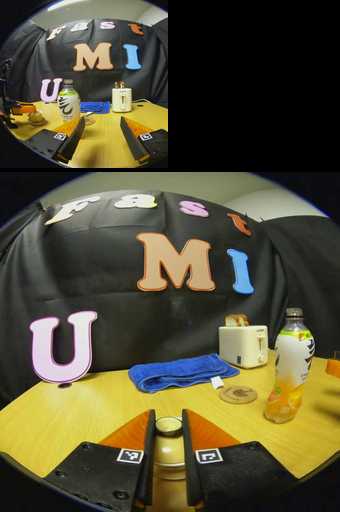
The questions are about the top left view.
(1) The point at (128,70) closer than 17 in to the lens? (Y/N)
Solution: N.
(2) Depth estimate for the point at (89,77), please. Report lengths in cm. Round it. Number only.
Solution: 87
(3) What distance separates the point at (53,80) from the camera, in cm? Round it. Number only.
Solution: 97
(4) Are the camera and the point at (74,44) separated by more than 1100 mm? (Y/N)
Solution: N.
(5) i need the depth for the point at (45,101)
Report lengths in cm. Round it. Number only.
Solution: 94
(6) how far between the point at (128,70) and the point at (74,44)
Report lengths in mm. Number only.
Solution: 816
